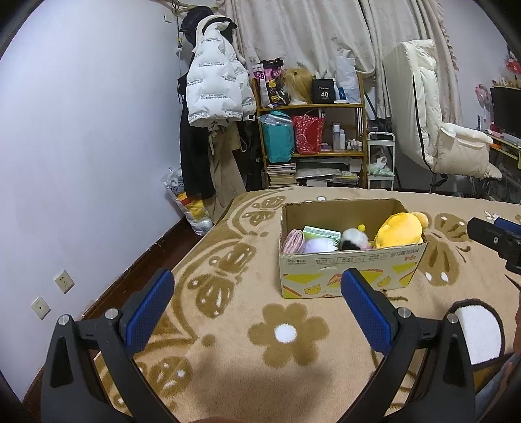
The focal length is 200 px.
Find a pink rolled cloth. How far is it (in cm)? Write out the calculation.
Location: (293, 241)
Opposite edges: (289, 254), (298, 229)
Size in the image = sqrt((298 - 289)^2 + (254 - 229)^2) = 27 px
Real size: about 3.7 cm
Depth = focal length * real size / size in the image = 200 * 3.7 / 27 = 27.4 cm
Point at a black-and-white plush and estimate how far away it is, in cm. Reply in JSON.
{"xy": [353, 239], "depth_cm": 35.8}
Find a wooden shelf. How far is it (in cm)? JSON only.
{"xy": [336, 154], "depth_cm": 120.8}
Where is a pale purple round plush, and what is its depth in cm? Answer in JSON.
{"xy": [319, 246], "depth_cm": 30.5}
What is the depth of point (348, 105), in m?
1.03
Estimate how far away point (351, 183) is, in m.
1.28
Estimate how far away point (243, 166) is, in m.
1.36
